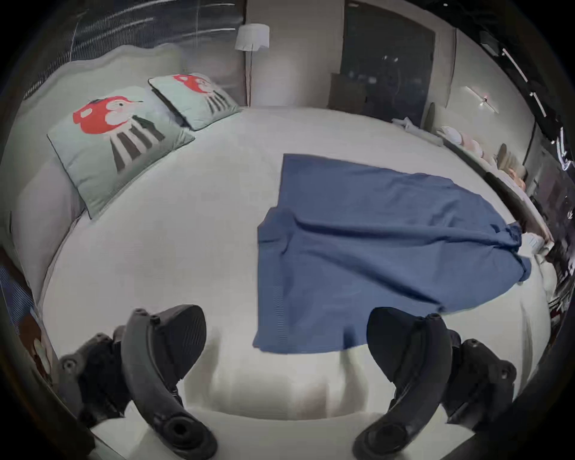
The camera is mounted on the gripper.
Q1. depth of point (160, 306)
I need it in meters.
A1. About 0.138 m.

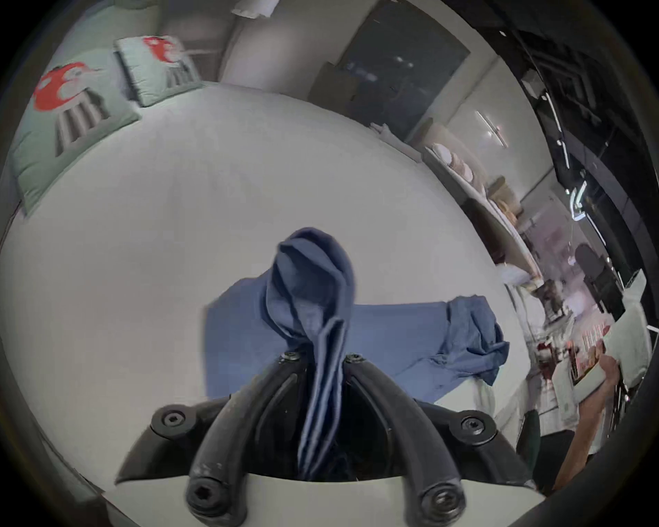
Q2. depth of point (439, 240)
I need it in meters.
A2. About 0.473 m.

